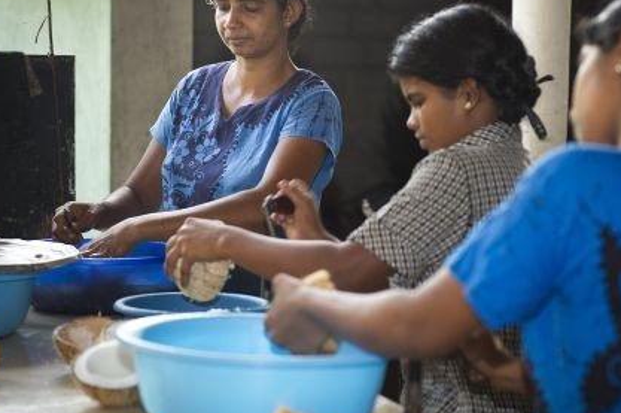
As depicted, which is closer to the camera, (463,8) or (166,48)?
(463,8)

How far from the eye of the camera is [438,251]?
2.33m

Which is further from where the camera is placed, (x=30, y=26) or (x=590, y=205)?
(x=30, y=26)

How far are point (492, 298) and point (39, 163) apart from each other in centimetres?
325

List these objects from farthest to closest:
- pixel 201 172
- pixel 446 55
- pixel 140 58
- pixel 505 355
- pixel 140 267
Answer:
pixel 140 58
pixel 201 172
pixel 140 267
pixel 446 55
pixel 505 355

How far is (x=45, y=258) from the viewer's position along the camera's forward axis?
103 inches

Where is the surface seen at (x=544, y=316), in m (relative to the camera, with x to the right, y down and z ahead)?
(0.33, 0.15, 1.75)

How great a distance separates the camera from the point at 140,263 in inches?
112

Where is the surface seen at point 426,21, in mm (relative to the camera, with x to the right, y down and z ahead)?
(230, -366, 2477)

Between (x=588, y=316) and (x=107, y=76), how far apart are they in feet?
13.7

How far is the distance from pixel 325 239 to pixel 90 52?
342 centimetres

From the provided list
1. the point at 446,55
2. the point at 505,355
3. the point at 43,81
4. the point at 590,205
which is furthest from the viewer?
the point at 43,81

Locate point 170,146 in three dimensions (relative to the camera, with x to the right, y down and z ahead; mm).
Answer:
(-398, -170, 3587)

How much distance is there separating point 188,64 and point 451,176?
360 cm

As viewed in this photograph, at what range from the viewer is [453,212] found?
7.65ft

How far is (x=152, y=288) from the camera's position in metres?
2.88

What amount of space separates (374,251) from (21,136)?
2620 millimetres

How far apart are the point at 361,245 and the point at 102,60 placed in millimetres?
3535

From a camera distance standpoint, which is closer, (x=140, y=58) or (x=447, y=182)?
(x=447, y=182)

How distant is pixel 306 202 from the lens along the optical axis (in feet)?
8.48

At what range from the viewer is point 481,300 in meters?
1.65

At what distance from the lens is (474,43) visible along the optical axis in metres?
2.43

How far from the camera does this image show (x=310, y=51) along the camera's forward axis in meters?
8.20
